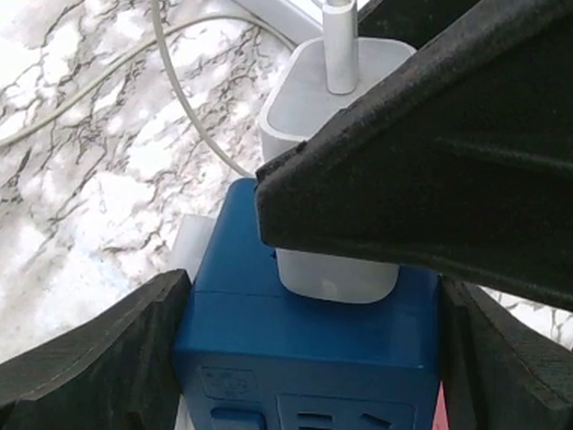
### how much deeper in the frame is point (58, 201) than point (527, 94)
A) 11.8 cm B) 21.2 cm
B) 21.2 cm

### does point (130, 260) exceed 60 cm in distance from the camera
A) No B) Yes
A) No

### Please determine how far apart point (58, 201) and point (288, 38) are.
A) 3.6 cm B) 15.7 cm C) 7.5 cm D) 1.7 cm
B) 15.7 cm

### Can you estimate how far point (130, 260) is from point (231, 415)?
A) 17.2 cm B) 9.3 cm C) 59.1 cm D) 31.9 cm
A) 17.2 cm

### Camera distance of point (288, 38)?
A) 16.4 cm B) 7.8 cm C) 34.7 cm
C) 34.7 cm

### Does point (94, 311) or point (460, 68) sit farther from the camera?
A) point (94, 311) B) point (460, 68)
A) point (94, 311)

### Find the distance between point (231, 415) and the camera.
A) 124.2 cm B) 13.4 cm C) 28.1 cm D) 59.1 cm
B) 13.4 cm

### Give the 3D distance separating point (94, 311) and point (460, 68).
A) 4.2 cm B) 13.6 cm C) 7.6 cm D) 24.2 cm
D) 24.2 cm

